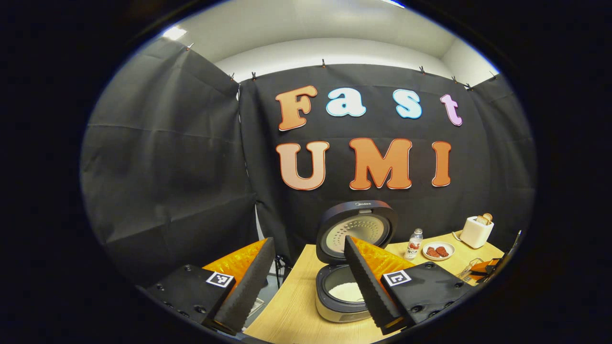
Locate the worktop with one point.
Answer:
(296, 310)

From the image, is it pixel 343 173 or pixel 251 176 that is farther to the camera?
pixel 251 176

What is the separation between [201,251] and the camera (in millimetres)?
479

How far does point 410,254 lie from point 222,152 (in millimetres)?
1128

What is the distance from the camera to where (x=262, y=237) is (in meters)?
1.001

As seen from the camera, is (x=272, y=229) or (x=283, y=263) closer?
(x=272, y=229)

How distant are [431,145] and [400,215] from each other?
0.507m

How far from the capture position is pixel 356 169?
78.3cm

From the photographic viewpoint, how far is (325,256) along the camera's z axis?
0.387 m

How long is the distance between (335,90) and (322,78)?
0.150m

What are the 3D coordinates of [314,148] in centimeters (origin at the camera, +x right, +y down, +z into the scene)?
(5.0, -15.8, 83.6)

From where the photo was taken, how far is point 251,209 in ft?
3.020

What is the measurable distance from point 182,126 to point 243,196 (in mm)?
574

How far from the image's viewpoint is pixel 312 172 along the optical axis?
0.856 metres

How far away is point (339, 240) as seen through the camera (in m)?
0.374

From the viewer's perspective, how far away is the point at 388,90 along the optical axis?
709 millimetres

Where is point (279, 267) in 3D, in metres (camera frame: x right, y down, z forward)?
(-0.230, 0.945, 1.112)

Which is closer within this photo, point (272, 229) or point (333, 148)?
point (333, 148)
